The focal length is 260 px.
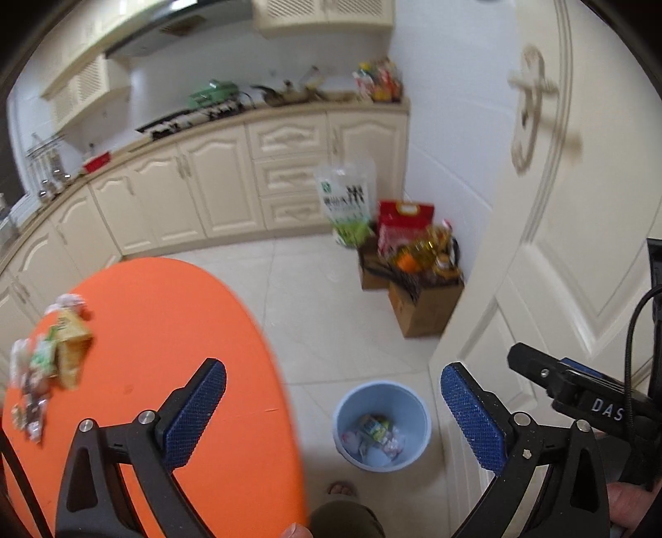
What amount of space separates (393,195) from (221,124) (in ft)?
3.40

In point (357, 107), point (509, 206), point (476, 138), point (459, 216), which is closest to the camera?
point (509, 206)

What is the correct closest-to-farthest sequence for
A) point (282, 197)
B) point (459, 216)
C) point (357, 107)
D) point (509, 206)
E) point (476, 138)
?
point (509, 206) < point (476, 138) < point (459, 216) < point (357, 107) < point (282, 197)

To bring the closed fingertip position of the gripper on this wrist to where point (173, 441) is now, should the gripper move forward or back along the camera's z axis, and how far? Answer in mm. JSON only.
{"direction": "back", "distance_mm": 67}

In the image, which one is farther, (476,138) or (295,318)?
(295,318)

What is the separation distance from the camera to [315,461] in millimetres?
744

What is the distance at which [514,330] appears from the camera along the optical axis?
451mm

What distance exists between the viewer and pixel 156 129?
3.666ft

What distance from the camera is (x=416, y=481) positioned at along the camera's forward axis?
26.39 inches

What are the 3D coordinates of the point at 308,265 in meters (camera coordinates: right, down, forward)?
(-0.146, -0.127, 1.465)

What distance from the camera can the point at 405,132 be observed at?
1.21 meters

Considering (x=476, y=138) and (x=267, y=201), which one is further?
(x=267, y=201)

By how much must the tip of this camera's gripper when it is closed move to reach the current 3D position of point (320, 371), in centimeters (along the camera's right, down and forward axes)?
(-5.8, 28.5, 87.3)

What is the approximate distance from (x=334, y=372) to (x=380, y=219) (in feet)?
2.20

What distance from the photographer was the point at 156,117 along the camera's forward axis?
1.34 m

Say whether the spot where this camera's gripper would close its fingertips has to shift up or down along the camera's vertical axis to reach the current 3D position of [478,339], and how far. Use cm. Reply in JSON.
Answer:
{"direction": "down", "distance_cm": 10.1}

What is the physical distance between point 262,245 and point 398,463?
1.40m

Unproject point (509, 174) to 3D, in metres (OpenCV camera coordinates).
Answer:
(0.344, -0.224, 0.412)

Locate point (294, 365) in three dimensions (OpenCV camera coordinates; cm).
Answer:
(-16.2, 30.5, 102.0)

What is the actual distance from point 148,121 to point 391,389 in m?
2.29

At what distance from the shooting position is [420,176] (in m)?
1.17

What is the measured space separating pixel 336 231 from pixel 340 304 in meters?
0.49

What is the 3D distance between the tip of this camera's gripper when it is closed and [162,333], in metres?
0.20

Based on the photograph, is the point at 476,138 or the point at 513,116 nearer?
the point at 513,116

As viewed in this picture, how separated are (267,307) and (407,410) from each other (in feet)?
2.63

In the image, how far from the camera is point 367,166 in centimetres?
128.8

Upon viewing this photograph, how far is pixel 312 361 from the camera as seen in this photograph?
3.398 feet
